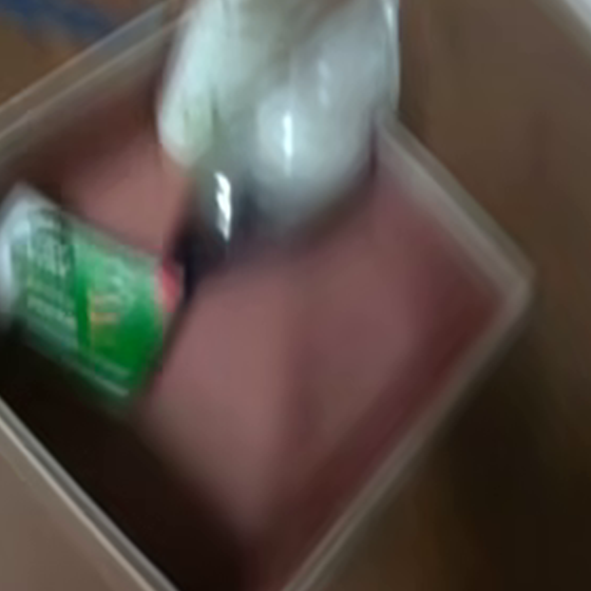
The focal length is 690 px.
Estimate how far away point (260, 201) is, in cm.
25.3
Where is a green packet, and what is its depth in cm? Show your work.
Location: (66, 286)
Edges: (42, 352), (105, 235)
Size in the image = √((105 − 42)² + (352 − 235)²) = 133 px
Actual size ≈ 5.7 cm
Distance = focal length × actual size ÷ size in the image = 690 × 5.7 ÷ 133 = 29.6 cm
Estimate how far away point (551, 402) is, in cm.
38.5
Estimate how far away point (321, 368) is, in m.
0.35
